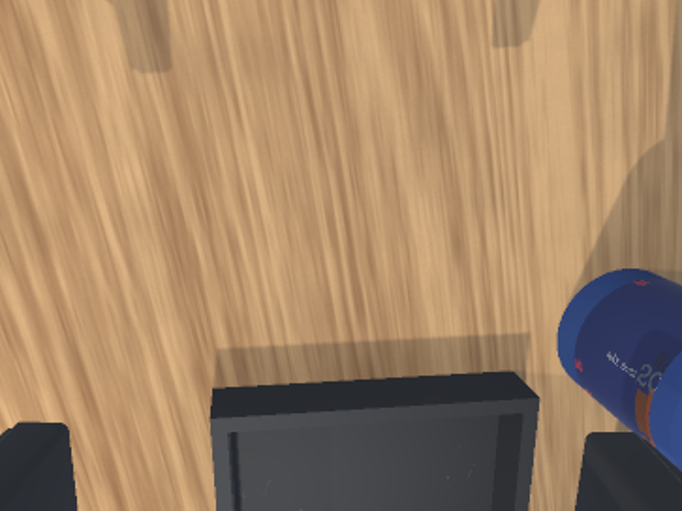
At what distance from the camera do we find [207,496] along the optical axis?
0.838 ft

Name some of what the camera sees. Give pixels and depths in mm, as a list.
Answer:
- tray [371, 493]: 262 mm

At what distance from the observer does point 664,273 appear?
0.261m

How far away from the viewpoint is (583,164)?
24.6cm

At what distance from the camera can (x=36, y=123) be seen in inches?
8.57

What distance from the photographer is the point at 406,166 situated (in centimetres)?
23.7

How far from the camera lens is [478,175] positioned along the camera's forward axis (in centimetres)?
24.2

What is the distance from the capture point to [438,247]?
9.67 inches
